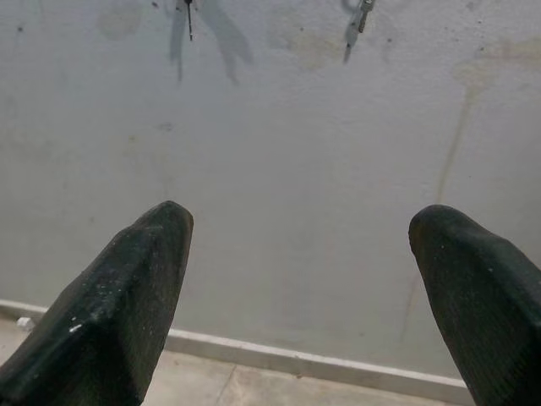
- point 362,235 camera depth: 0.65 metres
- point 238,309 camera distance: 0.83 metres
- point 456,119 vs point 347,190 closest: Point 456,119
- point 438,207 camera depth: 0.10 metres
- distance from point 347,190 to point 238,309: 0.43 metres
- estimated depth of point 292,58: 0.50 metres
